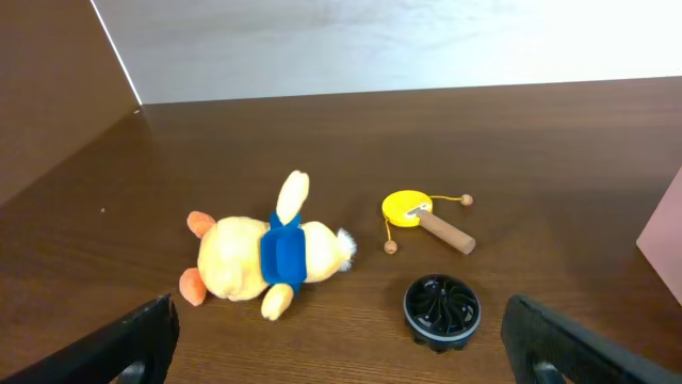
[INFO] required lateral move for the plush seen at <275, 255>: left
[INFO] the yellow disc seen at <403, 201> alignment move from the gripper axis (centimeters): right: 6.2, down: 8.9
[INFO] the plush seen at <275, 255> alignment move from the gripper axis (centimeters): left: 5.0, down: 8.5
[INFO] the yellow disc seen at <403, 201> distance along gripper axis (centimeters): 24.1
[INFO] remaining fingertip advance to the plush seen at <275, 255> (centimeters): 14.3
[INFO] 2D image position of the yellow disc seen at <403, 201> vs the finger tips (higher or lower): higher
